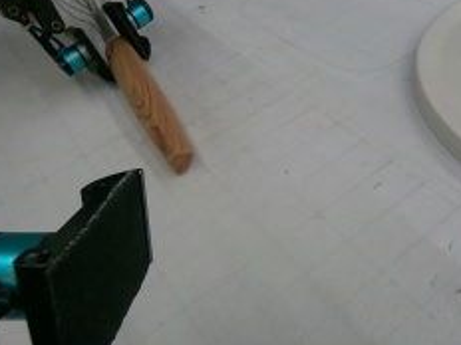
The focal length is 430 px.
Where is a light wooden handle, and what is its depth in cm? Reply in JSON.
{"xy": [138, 82], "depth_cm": 25.2}
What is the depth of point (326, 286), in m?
0.170
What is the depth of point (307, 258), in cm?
18.0
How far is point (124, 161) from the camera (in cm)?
23.4
